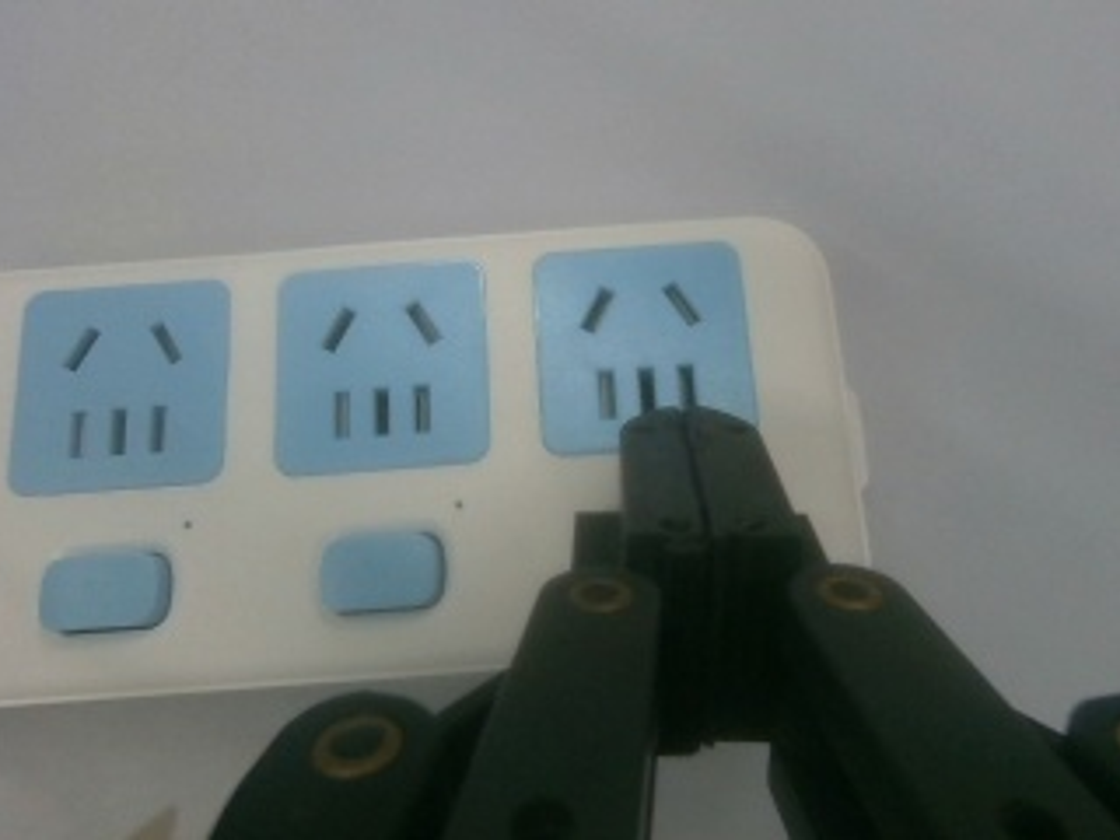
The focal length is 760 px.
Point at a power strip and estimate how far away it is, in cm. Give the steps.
Pixel: (243, 463)
Opposite edges: (344, 251), (376, 676)
Span in the image = sqrt((376 - 344)^2 + (676 - 251)^2) = 426 px
Actual span ≈ 6.7 cm
Distance = focal length * actual span / span in the image = 760 * 6.7 / 426 = 12.0 cm
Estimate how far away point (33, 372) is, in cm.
12.1
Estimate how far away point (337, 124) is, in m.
0.163
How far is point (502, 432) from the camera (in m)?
0.118
